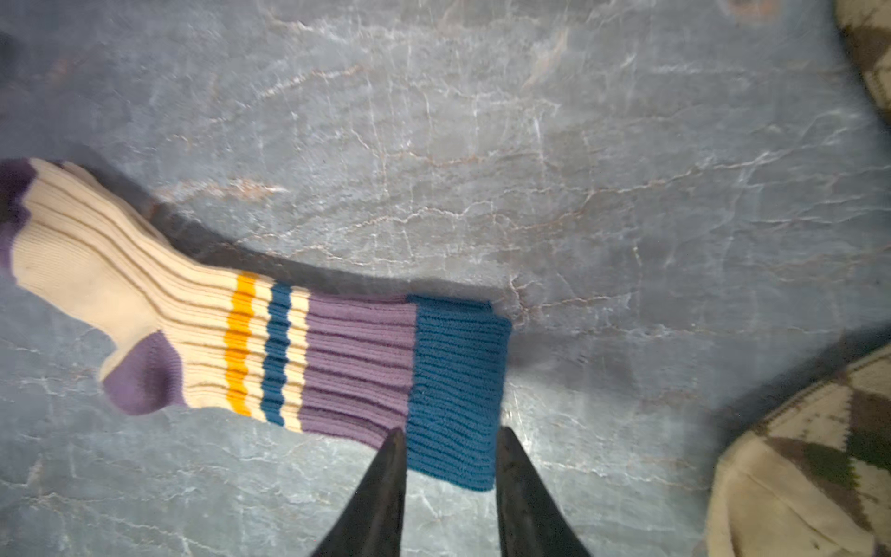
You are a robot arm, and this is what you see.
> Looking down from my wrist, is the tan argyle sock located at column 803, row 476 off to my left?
no
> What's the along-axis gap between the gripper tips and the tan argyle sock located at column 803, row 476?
0.3 in
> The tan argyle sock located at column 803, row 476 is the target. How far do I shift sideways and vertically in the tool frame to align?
5.1 in right / 1.0 in down
